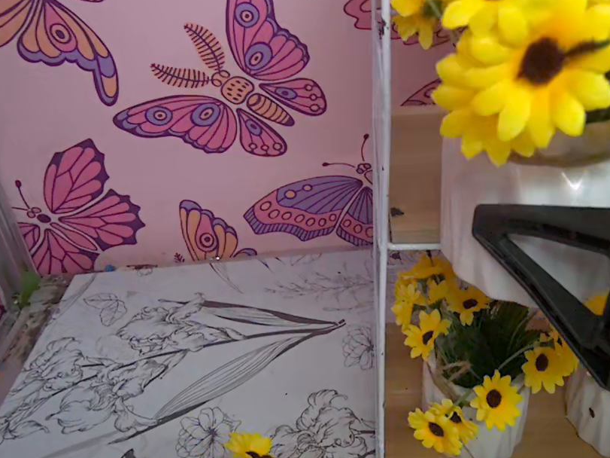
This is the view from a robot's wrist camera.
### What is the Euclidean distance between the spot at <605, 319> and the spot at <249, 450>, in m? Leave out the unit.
0.225

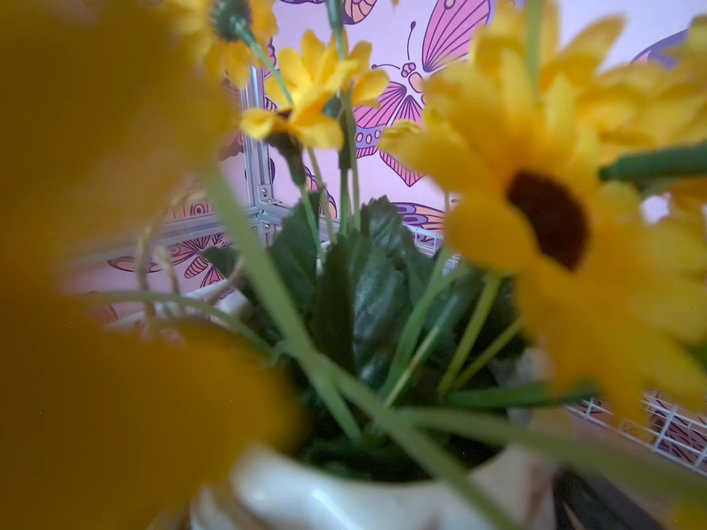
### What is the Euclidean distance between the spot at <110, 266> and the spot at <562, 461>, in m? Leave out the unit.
0.562

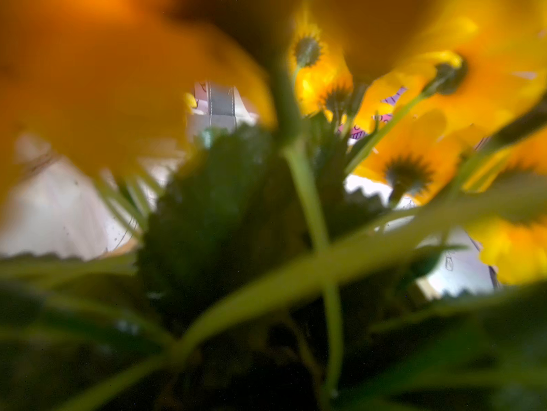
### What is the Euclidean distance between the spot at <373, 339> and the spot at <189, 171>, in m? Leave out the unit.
0.056

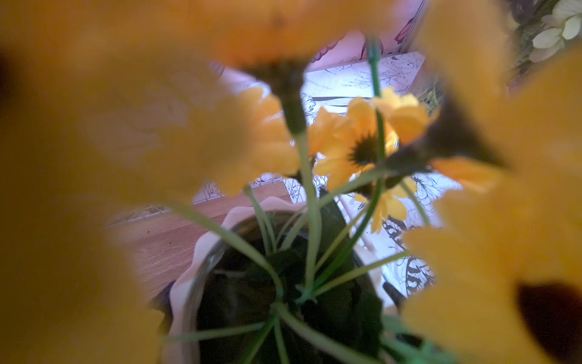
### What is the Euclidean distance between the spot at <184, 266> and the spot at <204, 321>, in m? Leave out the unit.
0.078

